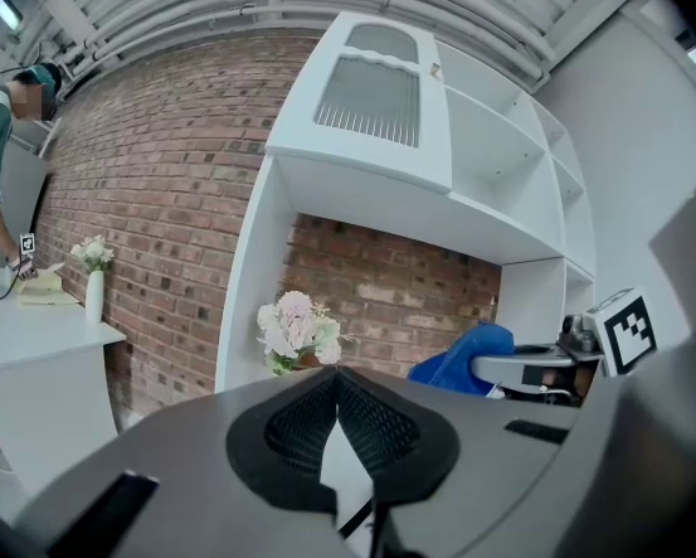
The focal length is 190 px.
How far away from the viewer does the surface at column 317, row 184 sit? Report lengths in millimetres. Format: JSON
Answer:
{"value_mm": 330}
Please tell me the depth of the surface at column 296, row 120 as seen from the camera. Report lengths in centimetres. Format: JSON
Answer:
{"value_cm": 24.2}
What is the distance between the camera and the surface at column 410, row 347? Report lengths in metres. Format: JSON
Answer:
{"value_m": 0.600}
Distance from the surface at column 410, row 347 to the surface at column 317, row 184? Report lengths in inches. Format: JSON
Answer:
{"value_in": 21.7}
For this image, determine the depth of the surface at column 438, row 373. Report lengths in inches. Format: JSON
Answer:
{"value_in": 7.3}
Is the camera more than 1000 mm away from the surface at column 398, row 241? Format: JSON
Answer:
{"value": false}
